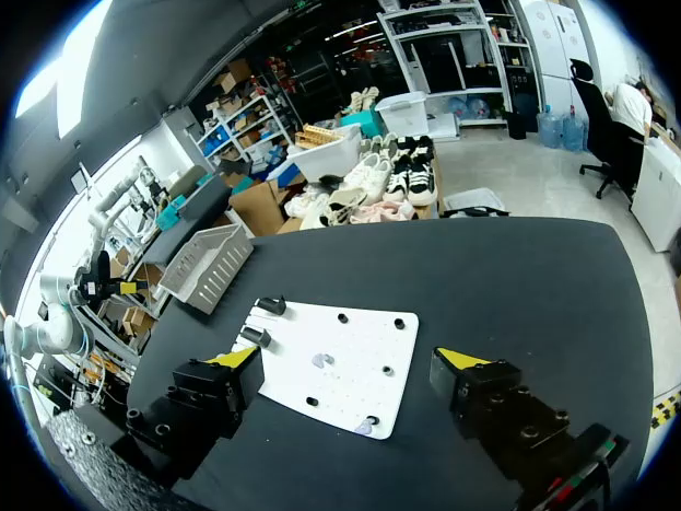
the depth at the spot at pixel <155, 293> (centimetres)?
Approximately 250.4 cm.
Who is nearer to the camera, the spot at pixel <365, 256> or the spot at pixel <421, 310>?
The spot at pixel <421, 310>.
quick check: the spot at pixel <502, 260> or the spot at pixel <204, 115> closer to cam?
The spot at pixel <502, 260>.
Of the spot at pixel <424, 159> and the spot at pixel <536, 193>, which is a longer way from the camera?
The spot at pixel <536, 193>.
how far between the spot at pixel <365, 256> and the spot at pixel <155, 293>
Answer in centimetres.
Approximately 347.5 cm.
